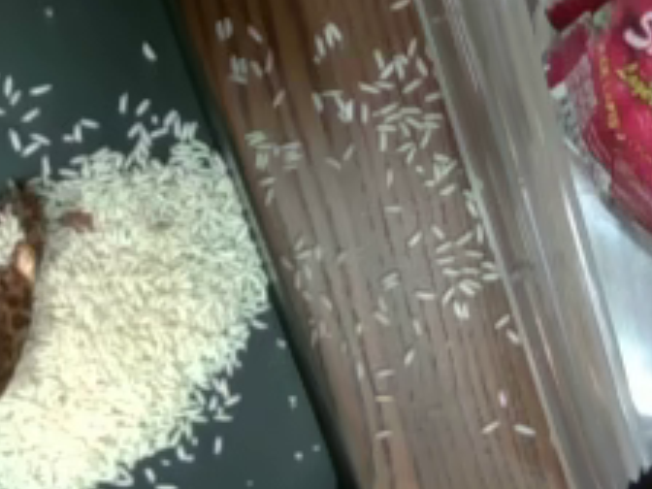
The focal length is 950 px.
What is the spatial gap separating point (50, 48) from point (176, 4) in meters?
0.042

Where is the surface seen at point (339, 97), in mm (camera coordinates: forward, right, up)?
(299, 3, 46)

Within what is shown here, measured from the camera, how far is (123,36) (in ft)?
0.946

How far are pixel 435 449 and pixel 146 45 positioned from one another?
0.163 m

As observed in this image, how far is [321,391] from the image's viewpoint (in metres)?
0.321

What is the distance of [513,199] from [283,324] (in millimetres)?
83

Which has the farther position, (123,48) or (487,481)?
(487,481)

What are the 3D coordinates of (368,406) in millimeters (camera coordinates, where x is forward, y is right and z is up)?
(324, 12, -53)

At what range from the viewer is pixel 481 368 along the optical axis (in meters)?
0.323

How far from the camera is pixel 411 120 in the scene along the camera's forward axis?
0.302m

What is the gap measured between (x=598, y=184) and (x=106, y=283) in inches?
5.96

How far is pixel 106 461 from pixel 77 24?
147 millimetres

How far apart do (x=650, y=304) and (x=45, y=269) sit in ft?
0.626

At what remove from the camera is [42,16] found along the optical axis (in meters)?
0.285

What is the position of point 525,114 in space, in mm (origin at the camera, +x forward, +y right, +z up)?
(274, 54, 37)

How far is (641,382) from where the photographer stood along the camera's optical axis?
12.70 inches

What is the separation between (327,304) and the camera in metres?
0.315

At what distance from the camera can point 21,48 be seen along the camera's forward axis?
0.287 meters

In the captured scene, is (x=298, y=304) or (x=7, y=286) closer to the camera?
(x=7, y=286)

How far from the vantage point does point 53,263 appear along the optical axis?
300mm
